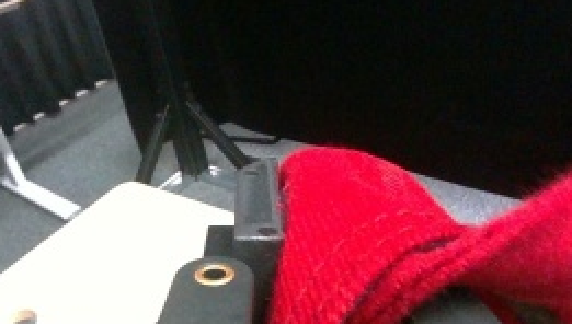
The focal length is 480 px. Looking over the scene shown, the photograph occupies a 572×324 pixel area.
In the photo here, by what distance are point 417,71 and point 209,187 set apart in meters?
0.805

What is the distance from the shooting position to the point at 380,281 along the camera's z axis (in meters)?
0.071

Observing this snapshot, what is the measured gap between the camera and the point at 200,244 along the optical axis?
54.5cm

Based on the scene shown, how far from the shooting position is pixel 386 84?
1.330m

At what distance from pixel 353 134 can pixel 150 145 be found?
665mm

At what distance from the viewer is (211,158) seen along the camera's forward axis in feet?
6.024

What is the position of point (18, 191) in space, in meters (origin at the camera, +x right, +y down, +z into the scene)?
(-1.020, 0.112, 1.725)

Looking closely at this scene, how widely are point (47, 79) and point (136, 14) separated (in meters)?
1.110

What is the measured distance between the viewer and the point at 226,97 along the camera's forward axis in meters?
1.700

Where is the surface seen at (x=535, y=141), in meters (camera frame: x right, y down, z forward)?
(0.586, -0.047, 1.176)

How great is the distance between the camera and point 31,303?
0.487 meters

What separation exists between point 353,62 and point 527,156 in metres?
0.499

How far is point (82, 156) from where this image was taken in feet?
6.415

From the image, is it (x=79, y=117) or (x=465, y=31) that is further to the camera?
(x=79, y=117)

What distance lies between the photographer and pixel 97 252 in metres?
0.548

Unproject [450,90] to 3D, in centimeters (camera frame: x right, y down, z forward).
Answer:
(40.5, -17.6, 123.2)

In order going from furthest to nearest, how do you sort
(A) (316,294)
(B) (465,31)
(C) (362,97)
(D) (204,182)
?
(D) (204,182) > (C) (362,97) > (B) (465,31) > (A) (316,294)

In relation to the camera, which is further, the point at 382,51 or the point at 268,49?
the point at 268,49

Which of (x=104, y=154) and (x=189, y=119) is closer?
(x=189, y=119)

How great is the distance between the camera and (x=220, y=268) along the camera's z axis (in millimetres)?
76

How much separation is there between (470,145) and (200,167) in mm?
908

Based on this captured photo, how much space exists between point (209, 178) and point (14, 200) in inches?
29.98

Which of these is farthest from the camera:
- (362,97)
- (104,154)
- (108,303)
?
(104,154)
